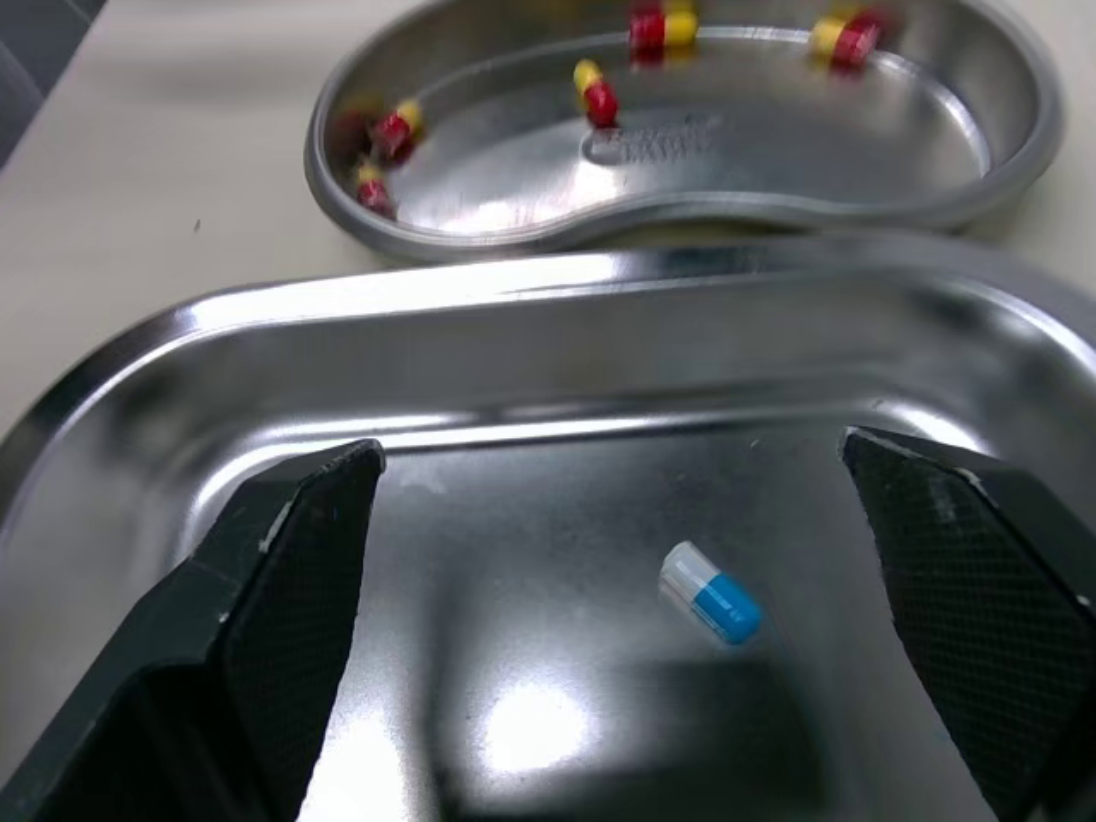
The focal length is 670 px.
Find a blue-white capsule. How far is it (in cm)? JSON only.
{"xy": [711, 591], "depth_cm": 12.0}
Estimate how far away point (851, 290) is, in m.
0.130
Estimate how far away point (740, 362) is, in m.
0.137
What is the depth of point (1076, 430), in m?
0.113
